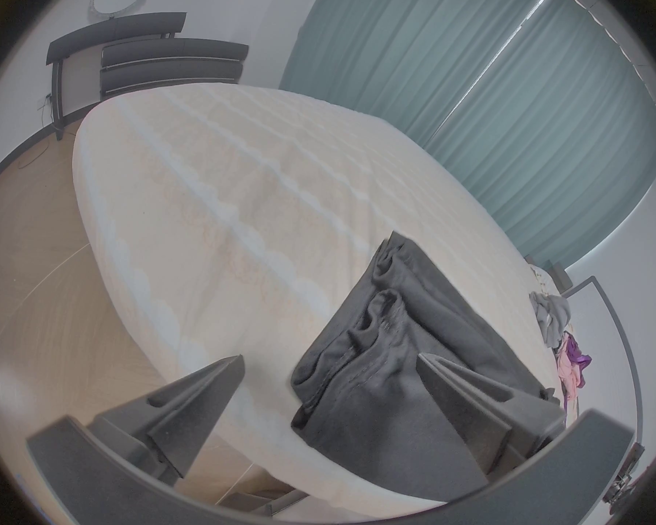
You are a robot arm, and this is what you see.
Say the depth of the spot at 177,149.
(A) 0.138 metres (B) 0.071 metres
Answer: (A) 0.138 metres
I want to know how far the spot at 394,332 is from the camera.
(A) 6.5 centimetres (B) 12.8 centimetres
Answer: (B) 12.8 centimetres
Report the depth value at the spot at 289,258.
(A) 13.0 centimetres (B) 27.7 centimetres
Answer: (A) 13.0 centimetres
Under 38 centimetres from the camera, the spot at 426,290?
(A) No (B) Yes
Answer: (B) Yes
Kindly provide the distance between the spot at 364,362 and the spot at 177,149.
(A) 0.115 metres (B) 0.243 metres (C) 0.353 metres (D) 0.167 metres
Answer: (B) 0.243 metres
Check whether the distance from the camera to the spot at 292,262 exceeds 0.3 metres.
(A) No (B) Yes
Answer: (A) No
